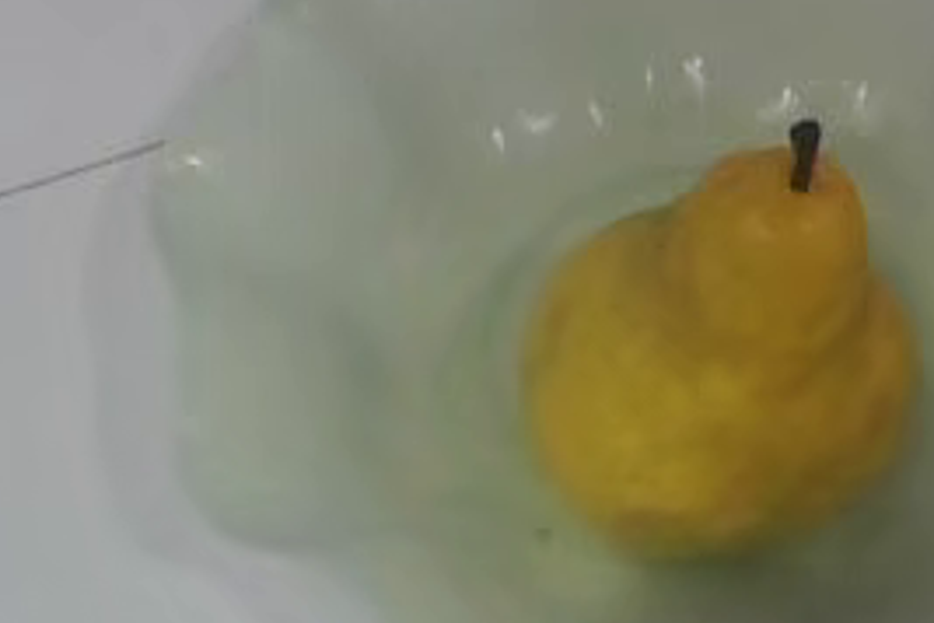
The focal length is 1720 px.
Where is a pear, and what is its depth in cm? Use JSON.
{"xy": [715, 376], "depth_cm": 30.9}
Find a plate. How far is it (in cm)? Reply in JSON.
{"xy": [400, 204], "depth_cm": 39.8}
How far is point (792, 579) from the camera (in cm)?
35.0
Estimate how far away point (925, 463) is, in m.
0.354
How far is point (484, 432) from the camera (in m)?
0.382
